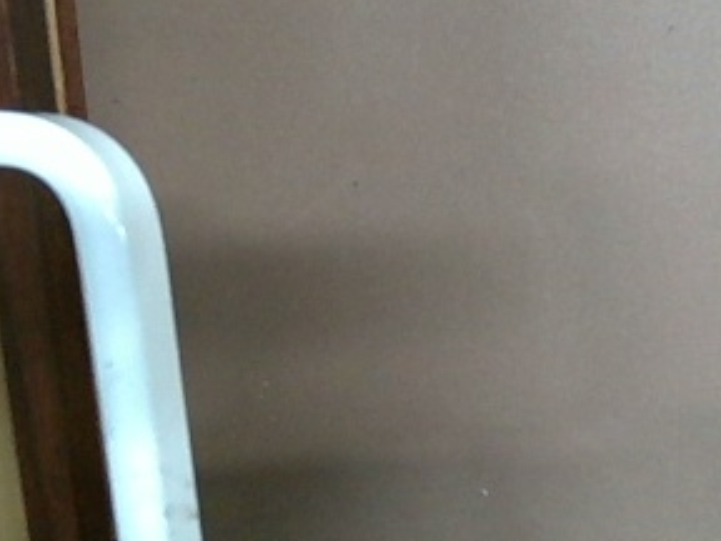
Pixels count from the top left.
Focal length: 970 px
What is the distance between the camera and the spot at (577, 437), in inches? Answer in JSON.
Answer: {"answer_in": 11.0}
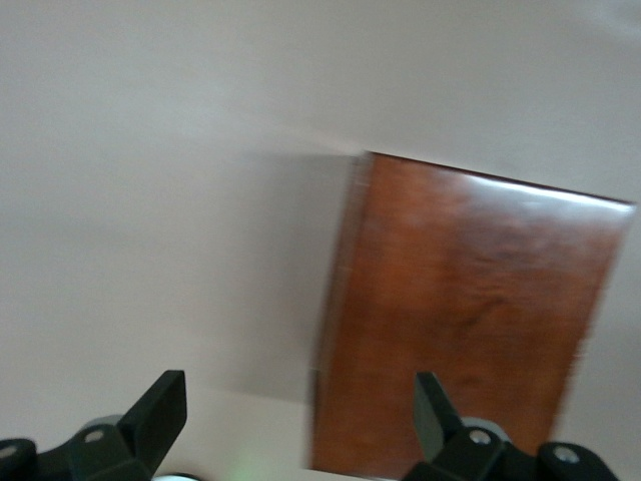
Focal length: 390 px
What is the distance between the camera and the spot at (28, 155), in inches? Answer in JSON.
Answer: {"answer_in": 22.3}
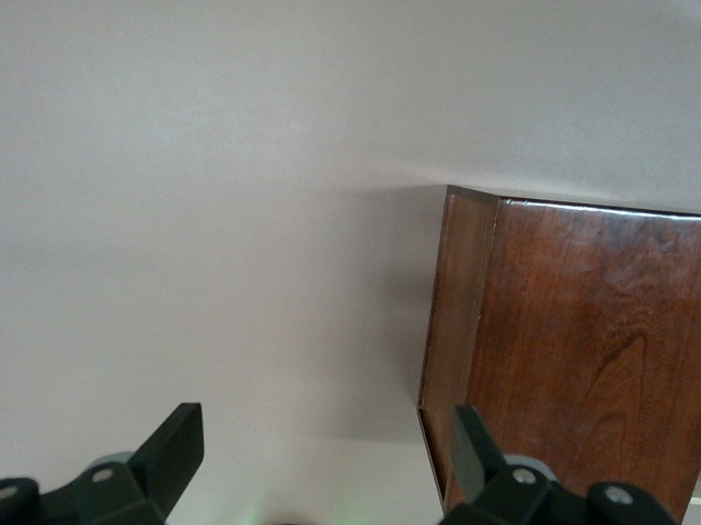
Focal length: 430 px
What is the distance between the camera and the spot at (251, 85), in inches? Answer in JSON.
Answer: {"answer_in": 21.7}
